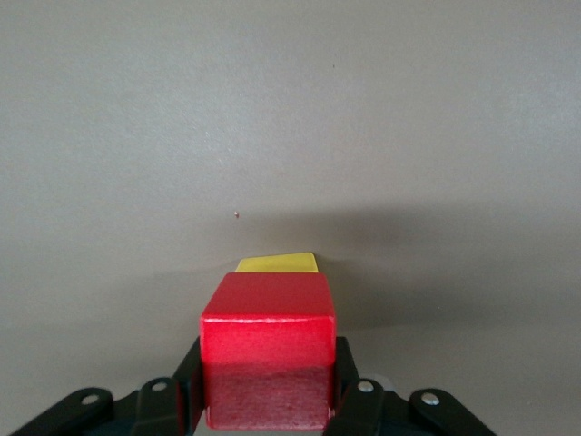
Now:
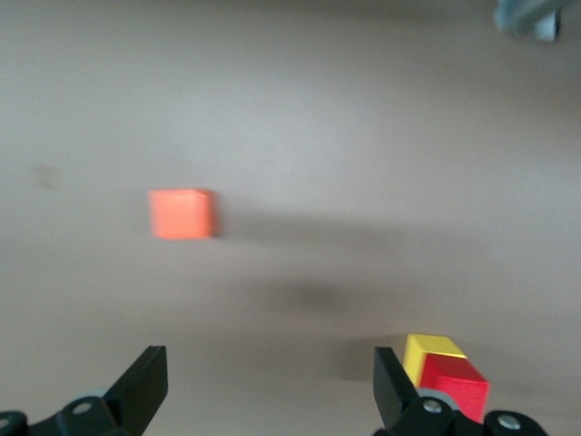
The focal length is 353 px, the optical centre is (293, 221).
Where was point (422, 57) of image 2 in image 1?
out of view
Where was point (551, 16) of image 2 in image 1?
out of view
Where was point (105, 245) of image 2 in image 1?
out of view
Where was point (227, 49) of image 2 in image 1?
out of view
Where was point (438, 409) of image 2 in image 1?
on the gripper
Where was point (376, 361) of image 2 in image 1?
on the gripper
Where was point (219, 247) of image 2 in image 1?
out of view
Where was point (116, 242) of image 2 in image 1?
out of view
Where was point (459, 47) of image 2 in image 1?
out of view
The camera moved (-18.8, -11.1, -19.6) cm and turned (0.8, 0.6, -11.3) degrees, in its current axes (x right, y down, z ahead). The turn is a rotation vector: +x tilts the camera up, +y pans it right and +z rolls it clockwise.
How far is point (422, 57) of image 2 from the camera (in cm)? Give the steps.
In image 1: out of view, so can't triangulate
Depth by eye: about 38.5 cm
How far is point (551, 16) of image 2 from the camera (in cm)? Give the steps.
In image 1: out of view, so can't triangulate
Depth by eye: about 37.5 cm
